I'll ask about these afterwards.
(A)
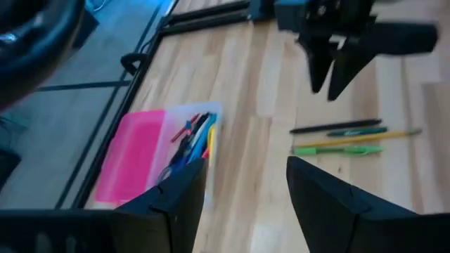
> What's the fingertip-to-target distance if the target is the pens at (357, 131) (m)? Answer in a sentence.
The straight-line distance between the gripper tips and the pens at (357, 131) is 0.333 m.
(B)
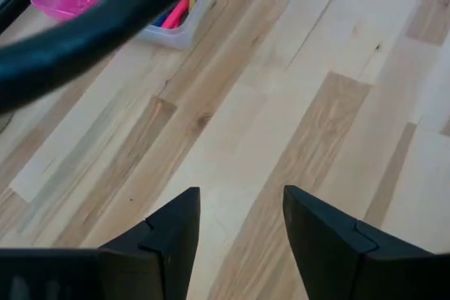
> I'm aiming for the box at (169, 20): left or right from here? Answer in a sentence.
The side of the gripper that the box at (169, 20) is on is the left.
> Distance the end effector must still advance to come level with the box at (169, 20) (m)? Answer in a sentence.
The gripper's remaining advance to be level with the box at (169, 20) is 0.286 m.
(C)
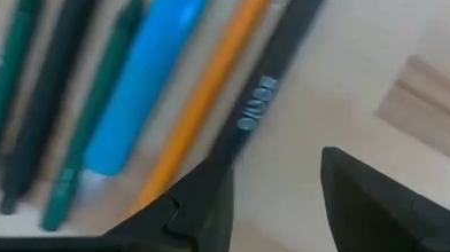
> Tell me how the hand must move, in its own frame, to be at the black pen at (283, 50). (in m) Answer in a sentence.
Using the gripper's own axes, the move from the fingertips to the black pen at (283, 50) is 0.002 m to the right, 0.029 m up and 0.017 m forward.
